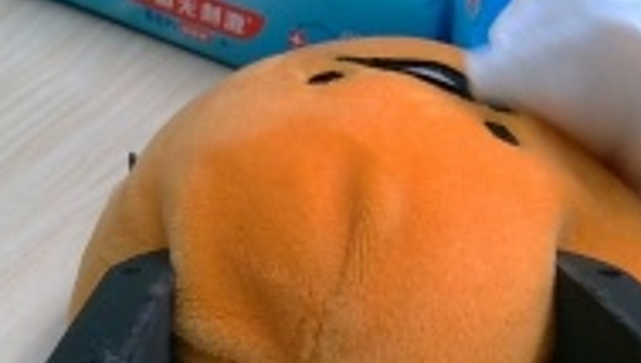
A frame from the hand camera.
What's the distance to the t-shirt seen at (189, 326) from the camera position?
I don't see any t-shirt in this image.
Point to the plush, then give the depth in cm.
(374, 320), 8.2 centimeters
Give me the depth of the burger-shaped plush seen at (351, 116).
I can't tell, because I don't see any burger-shaped plush.
